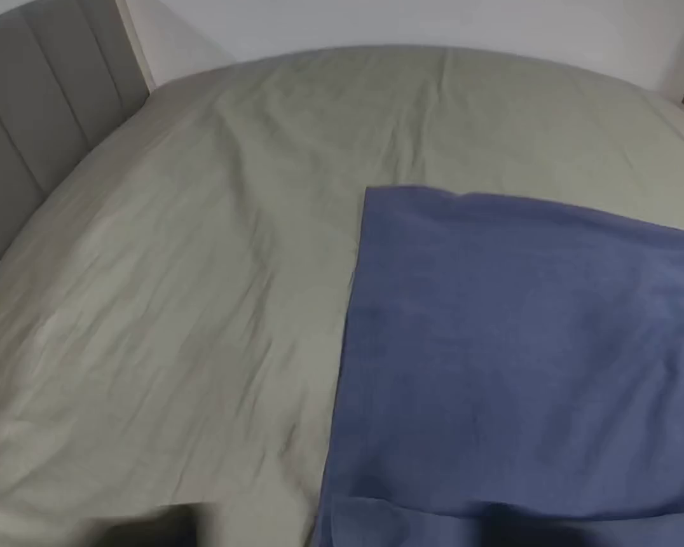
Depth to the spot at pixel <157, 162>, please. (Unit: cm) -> Approx. 43.9cm
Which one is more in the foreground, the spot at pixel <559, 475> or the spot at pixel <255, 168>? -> The spot at pixel <559, 475>
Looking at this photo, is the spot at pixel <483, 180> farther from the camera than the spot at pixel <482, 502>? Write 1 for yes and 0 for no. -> 1
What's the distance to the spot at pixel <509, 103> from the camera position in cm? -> Approx. 47.9cm
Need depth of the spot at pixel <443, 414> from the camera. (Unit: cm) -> Approx. 17.9cm
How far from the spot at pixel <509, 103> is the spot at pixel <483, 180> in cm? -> Approx. 25.3cm
